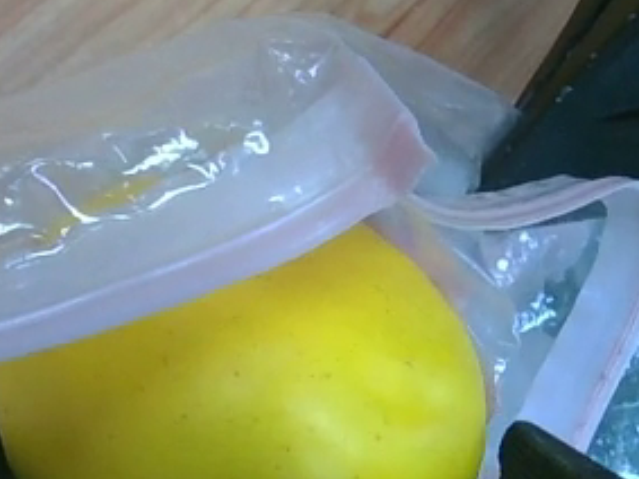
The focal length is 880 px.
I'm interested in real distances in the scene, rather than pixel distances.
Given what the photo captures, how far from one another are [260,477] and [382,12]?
13.1 centimetres

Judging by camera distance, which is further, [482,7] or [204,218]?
[482,7]

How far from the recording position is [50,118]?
168 millimetres

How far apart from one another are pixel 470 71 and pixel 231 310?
0.13 meters

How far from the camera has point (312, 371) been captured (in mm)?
114

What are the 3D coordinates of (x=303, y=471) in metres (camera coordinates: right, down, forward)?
(-0.002, 0.030, 0.111)

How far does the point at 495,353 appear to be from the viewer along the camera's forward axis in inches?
7.99

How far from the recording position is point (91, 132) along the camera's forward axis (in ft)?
0.55

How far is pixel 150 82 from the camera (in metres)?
0.18

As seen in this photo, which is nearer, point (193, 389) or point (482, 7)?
point (193, 389)

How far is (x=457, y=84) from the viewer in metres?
0.22

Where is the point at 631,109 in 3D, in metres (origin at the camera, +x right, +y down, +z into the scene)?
(0.061, -0.025, 0.180)

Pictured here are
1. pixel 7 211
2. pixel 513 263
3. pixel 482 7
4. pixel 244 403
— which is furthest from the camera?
pixel 482 7

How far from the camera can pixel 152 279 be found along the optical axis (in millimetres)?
117

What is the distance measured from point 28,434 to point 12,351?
0.01 metres

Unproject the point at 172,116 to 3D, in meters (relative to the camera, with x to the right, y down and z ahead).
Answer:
(-0.029, -0.023, 0.172)

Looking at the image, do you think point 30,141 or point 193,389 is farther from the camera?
point 30,141

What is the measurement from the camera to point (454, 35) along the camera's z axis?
8.68 inches

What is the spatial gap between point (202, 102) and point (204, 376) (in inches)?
3.04

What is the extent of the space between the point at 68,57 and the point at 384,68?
0.07 metres

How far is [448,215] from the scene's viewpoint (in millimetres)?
198

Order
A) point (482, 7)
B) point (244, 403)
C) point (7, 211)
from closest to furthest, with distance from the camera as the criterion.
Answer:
point (244, 403) < point (7, 211) < point (482, 7)
